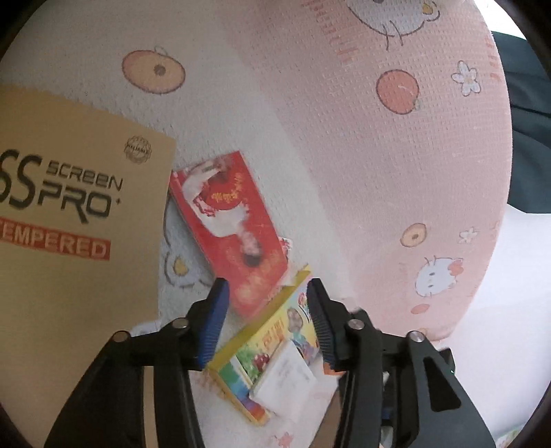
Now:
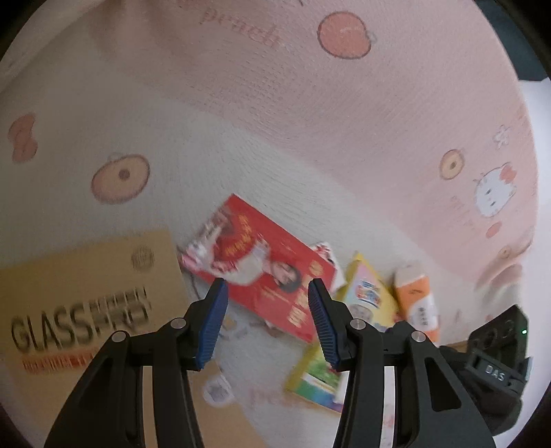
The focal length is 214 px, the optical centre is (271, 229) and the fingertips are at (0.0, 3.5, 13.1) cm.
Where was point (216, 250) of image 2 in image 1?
[204, 188]
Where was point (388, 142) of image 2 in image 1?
[377, 189]
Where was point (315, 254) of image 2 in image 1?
[279, 244]
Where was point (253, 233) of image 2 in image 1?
[241, 194]
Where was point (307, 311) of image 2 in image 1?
[255, 291]
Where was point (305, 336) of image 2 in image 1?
[245, 316]
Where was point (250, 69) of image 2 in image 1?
[310, 65]
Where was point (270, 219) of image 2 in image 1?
[258, 191]
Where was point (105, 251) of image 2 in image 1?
[102, 119]
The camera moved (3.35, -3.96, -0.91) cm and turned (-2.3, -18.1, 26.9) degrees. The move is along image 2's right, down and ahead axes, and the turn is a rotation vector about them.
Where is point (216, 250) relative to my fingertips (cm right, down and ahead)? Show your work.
In image 1: (204, 188)
Lens distortion: small
Corrected for the turn = (204, 188) rotated by (2.3, 18.1, -26.9) degrees = (259, 200)
Disparity in y = 200 - 250 = -50 px
Pixels from centre = 200 - 229 = -29 px
Depth = (focal length × move down - pixels from centre × move ahead) / disparity = (214 × (-3.96) - (-29) × (-0.91)) / (-50) = (-847.44 - 26.39) / (-50) = -873.83 / (-50) = 17.5 cm
Right of the camera = (x - centre x) × depth / focal length = (216 - 271) × 17.5 / 214 = -4.5 cm
Down from the camera = (y - centre y) × depth / focal length = (250 - 229) × 17.5 / 214 = 1.7 cm
Offset = (right, down, depth) - fingertips = (-4.5, 1.7, 17.5) - (0.0, 3.5, 13.1) = (-4.5, -1.8, 4.4) cm
Between the fingers? no
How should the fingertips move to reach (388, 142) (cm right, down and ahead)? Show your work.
In image 1: (377, 189)
Lens distortion: too large to triangulate
Depth ≈ 24.1 cm
Right of the camera ≈ 15.9 cm
Down from the camera ≈ -11.9 cm
Offset = (right, down, depth) - fingertips = (15.9, -11.9, 24.1) - (0.0, 3.5, 13.1) = (15.9, -15.4, 11.0) cm
Between the fingers? no
